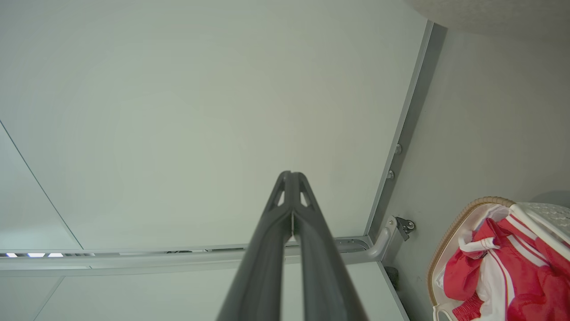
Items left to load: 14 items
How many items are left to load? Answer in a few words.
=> 14 items
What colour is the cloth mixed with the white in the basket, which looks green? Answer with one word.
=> Red
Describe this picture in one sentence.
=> A grey gripper points toward large pale panels with metal edging, and a basket holding red and white fabric sits at the lower right.
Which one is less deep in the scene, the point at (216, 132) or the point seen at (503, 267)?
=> the point seen at (503, 267)
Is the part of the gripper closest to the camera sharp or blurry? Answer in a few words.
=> Blurry and out of focus.
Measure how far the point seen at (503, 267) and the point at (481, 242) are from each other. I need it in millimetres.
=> 81 millimetres
